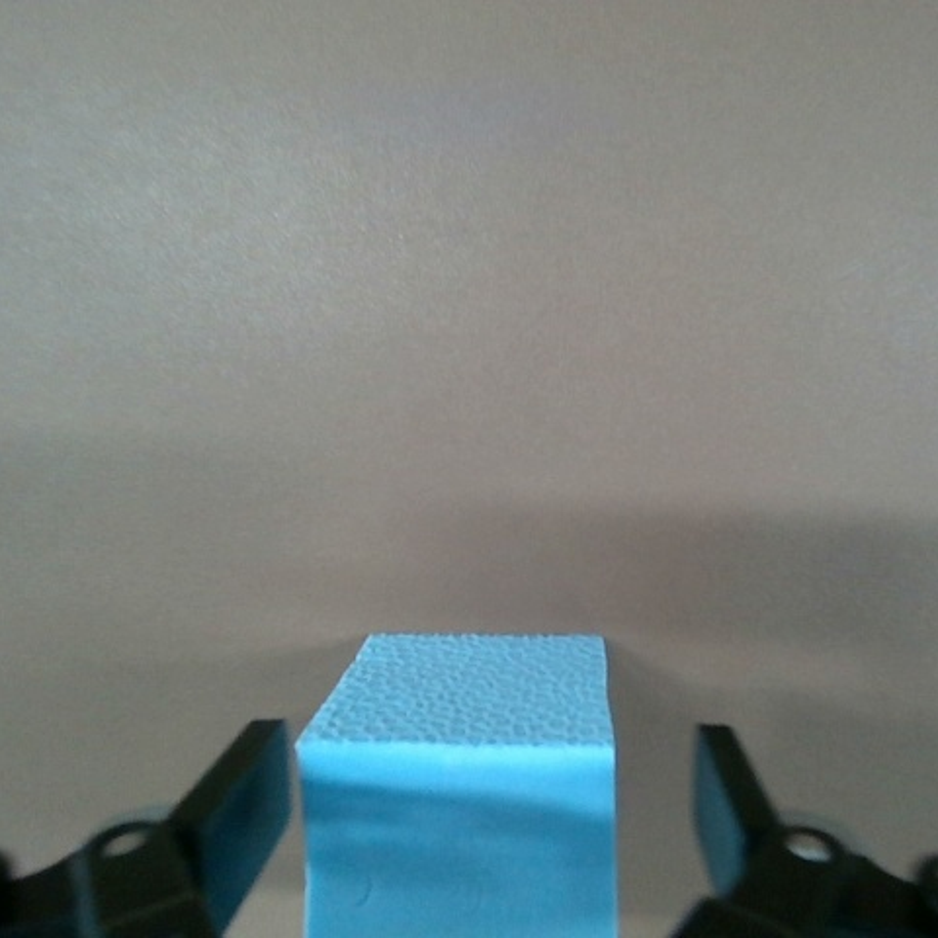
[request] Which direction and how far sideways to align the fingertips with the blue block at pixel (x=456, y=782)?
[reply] 0.6 cm left
